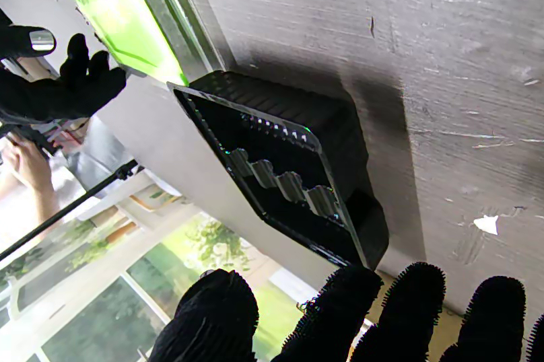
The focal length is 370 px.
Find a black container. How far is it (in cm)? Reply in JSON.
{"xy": [296, 120], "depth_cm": 17.5}
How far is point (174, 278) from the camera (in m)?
0.748
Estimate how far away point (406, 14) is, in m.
0.135
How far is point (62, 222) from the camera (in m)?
1.062
